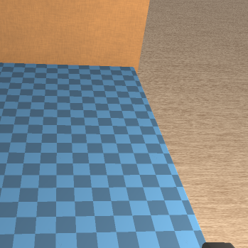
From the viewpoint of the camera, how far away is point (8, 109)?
1.951 ft

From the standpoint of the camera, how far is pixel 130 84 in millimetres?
732

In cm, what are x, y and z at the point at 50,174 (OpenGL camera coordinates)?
(-10.7, -7.4, -47.6)

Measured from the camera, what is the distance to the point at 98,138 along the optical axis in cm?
56.2

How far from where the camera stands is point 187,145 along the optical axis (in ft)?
5.72

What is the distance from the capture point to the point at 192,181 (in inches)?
60.12

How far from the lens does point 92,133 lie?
0.57 m

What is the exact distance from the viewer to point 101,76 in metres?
0.75

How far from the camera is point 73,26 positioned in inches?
28.54

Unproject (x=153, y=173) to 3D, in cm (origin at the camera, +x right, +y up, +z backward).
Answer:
(4.4, -7.6, -50.9)

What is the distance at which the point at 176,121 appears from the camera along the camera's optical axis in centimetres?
191.0
